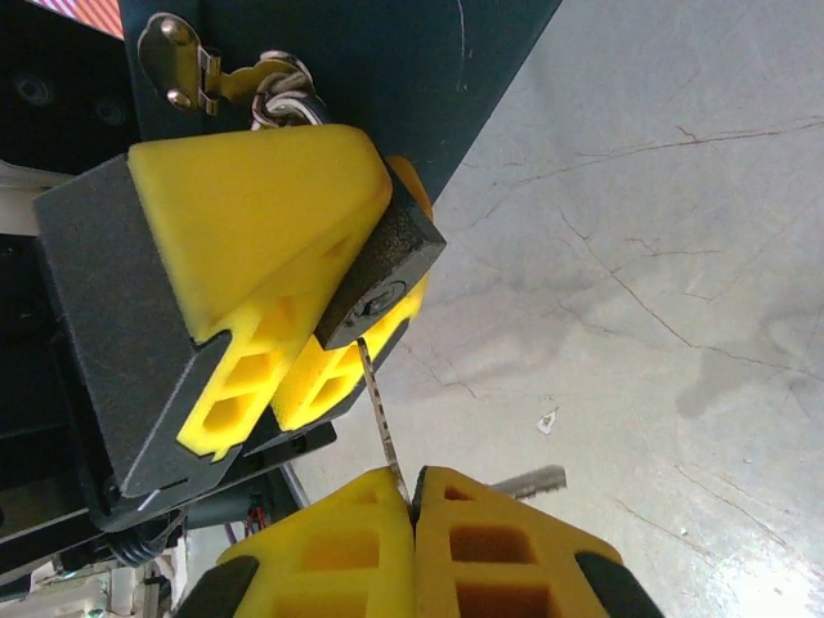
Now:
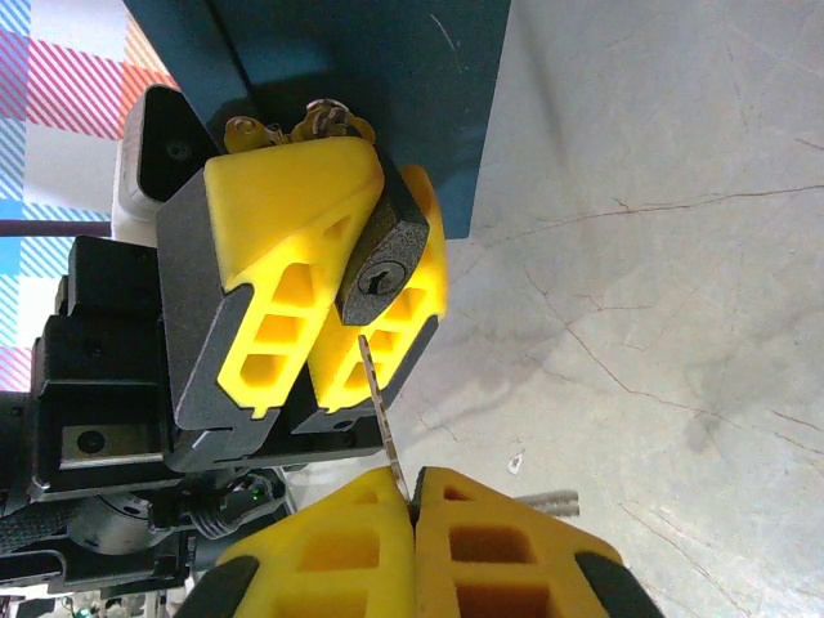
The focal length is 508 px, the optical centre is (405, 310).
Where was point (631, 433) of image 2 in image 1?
[692, 390]
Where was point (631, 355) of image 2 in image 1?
[694, 306]
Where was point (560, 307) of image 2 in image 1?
[604, 252]
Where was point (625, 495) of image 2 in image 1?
[682, 457]
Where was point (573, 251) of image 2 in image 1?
[622, 189]
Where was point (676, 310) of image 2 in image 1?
[755, 255]
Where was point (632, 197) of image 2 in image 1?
[701, 125]
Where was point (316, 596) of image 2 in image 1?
on the gripper
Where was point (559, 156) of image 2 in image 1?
[605, 80]
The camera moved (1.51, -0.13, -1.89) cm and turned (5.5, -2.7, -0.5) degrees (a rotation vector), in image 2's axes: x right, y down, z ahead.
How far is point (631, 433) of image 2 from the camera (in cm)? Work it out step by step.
Same point in image 1: (692, 390)
Lens distortion: small
Corrected for the turn = (692, 390) rotated by (-5.5, 2.7, 0.5) degrees = (730, 447)
Parallax in x = 730 - 631 = 99 px
Pixels from centre = 730 - 405 = 325 px
Depth = (focal length · move right - pixels from centre · move ahead) / parallax = (508 · 1.51 - 325 · (-1.89)) / 99 = (767.08 - (-614.25)) / 99 = 1381.33 / 99 = 14.0 cm
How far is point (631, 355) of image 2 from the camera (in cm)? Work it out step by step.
Same point in image 1: (694, 306)
Lens distortion: small
Corrected for the turn = (694, 306) rotated by (-5.5, 2.7, 0.5) degrees = (728, 358)
Parallax in x = 728 - 631 = 97 px
Pixels from centre = 728 - 405 = 323 px
Depth = (focal length · move right - pixels from centre · move ahead) / parallax = (508 · 1.51 - 323 · (-1.89)) / 97 = (767.08 - (-610.47)) / 97 = 1377.55 / 97 = 14.2 cm
